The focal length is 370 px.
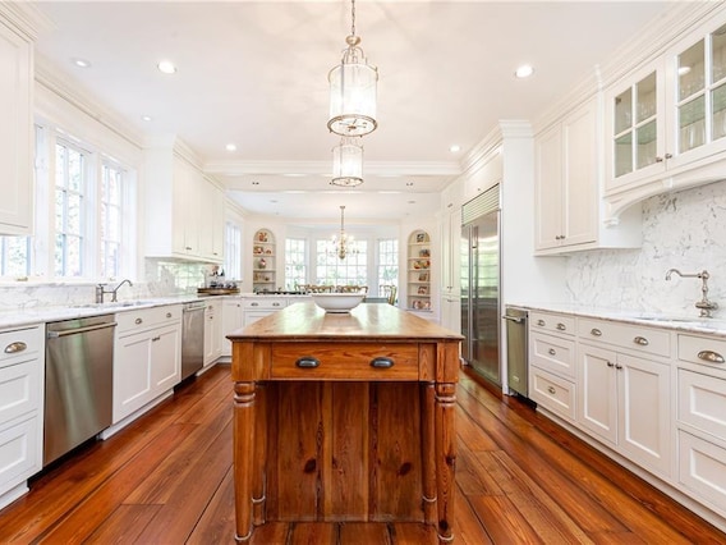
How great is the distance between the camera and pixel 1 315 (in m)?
2.04

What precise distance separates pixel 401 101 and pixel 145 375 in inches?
126

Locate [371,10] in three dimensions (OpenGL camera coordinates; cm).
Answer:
(4, 150, -213)

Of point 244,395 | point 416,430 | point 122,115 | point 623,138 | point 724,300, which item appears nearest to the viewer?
point 244,395

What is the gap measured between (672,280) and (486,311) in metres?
1.76

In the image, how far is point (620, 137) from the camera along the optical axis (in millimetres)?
2760

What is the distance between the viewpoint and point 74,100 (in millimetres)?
2841

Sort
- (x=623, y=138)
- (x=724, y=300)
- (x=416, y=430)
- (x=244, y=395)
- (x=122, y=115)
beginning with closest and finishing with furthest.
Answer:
(x=244, y=395) < (x=416, y=430) < (x=724, y=300) < (x=623, y=138) < (x=122, y=115)

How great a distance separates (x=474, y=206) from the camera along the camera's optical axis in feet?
15.0

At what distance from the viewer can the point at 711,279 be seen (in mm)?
2363

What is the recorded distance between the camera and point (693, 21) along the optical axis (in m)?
2.17

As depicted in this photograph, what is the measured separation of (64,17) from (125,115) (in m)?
1.35

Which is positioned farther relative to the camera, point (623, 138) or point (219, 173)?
point (219, 173)

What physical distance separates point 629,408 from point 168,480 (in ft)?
8.85

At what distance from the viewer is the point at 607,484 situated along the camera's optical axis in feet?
6.97

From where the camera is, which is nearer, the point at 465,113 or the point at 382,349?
the point at 382,349

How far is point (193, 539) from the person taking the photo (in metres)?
1.57

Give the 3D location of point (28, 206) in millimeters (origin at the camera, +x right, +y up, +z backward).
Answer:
(-1989, 392, -2097)

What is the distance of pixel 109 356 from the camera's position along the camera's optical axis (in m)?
2.51

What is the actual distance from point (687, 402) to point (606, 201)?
5.06 feet

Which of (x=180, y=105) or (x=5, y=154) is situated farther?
(x=180, y=105)

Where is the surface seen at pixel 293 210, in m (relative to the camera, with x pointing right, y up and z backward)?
(-1.55, 1.36, -8.04)

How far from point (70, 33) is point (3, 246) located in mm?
1459
